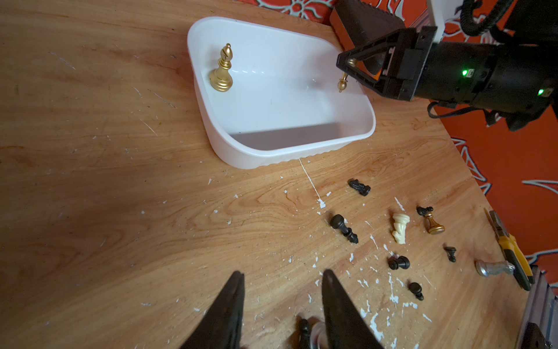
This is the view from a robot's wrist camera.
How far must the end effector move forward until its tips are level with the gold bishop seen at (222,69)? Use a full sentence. Ignoring sideways offset, the gold bishop seen at (222,69) is ahead of the fingertips along the approach axis by 20.1 cm.
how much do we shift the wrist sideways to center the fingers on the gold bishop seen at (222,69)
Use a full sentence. The lateral offset of the gold bishop seen at (222,69) from the gripper fingertips is 7.2 cm left.
